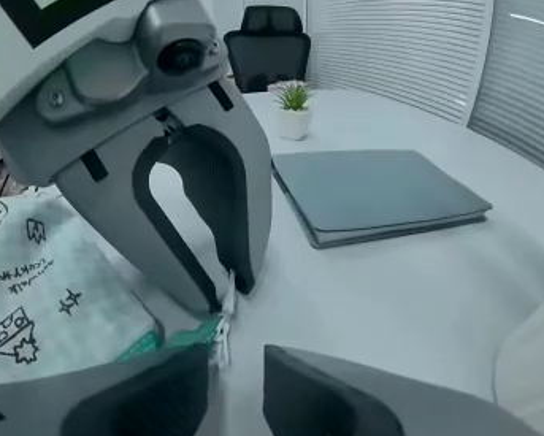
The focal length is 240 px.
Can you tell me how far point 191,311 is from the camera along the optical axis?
13.1cm

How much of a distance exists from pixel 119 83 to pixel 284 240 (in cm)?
14.7

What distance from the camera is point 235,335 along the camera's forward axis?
0.398 feet

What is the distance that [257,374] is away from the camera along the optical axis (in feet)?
0.345

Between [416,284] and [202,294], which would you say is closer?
[202,294]

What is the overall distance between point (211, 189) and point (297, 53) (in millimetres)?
1434

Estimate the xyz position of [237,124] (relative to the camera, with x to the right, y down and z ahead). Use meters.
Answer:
(-0.018, -0.051, 0.125)

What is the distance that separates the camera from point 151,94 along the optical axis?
3.96 inches

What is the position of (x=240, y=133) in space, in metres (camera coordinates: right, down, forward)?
(-0.017, -0.046, 0.126)

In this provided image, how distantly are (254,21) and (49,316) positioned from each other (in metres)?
1.477

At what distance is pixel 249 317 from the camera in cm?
13.1

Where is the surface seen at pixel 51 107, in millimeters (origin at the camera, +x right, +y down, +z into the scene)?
(-90, -48, 71)

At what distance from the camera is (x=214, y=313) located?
5.00 inches

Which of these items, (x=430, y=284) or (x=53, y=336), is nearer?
(x=53, y=336)

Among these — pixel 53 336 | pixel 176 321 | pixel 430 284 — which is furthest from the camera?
pixel 430 284

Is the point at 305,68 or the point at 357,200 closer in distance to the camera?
the point at 357,200

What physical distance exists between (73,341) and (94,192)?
0.241 feet

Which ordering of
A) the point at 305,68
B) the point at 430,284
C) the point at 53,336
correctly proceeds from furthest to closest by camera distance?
1. the point at 305,68
2. the point at 430,284
3. the point at 53,336

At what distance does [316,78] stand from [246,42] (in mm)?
461

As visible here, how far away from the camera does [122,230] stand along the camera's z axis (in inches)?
4.04

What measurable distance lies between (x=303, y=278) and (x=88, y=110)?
0.500ft

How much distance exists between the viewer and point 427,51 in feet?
2.466

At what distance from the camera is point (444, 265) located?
0.170m
